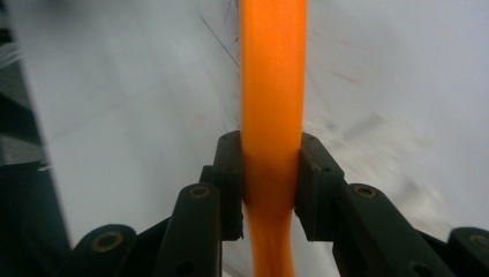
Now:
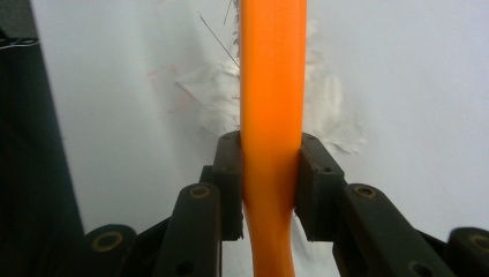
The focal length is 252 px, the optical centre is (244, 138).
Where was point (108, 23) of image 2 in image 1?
[137, 171]
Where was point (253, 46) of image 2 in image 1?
moved
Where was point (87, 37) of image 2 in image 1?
[114, 197]
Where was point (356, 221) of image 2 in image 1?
on the gripper
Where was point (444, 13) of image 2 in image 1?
out of view
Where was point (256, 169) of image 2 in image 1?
moved
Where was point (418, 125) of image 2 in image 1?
out of view
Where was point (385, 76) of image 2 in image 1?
out of view
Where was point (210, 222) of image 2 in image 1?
on the gripper
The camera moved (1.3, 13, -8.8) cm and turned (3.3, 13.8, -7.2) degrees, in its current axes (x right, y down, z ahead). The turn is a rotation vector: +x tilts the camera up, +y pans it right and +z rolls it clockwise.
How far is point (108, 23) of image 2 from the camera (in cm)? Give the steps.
Match in image 1: (137, 171)
Lens distortion: small
With the camera's turn undone = (137, 171) rotated by (-3.3, -13.8, 7.2) degrees = (49, 172)
Disparity in y = 172 - 23 = 149 px
Pixels from centre = 172 - 138 = 34 px
Depth = (focal length * move down - pixels from centre * move ahead) / disparity = (252 * 13 - 34 * (-8.8)) / 149 = (3276 - (-299.2)) / 149 = 3575.2 / 149 = 24.0 cm
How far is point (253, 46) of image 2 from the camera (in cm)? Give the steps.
Match in image 1: it moved, so can't triangulate
Depth by eye ~ 8.2 cm
